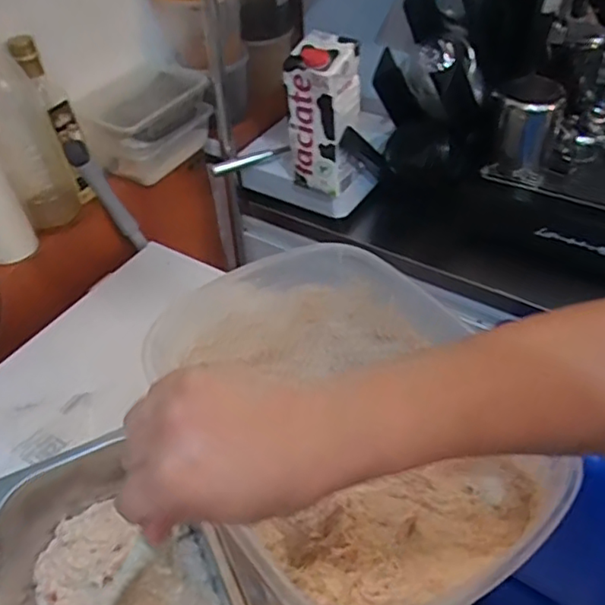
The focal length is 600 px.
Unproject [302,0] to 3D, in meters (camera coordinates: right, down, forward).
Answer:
(0.001, -0.479, 0.945)

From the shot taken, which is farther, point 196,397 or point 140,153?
point 140,153

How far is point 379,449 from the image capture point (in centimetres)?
28.4

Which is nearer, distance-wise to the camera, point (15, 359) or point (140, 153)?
point (15, 359)

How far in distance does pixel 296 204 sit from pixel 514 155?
1.076 ft

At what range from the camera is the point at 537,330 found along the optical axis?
30.8 cm

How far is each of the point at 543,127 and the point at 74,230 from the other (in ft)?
2.12

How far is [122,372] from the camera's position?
0.70 meters

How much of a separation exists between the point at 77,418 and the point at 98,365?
0.258 ft

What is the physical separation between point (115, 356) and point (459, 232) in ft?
1.60

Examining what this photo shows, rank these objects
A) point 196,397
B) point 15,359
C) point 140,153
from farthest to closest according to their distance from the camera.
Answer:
point 140,153 → point 15,359 → point 196,397

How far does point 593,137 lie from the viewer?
31.92 inches

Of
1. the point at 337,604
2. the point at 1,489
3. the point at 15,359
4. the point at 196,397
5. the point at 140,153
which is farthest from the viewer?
the point at 140,153

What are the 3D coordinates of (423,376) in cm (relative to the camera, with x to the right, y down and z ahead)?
(6.0, 3.7, 29.6)

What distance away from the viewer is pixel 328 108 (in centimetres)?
75.9

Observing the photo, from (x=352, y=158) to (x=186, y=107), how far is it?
0.26m

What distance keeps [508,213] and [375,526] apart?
486 mm

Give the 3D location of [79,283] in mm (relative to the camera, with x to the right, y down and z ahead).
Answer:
(-310, -26, 828)

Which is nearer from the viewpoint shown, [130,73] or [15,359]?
[15,359]

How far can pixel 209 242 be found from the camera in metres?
1.03

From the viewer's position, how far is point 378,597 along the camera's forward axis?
1.394 ft

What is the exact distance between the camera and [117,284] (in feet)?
2.65

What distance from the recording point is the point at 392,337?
2.054ft
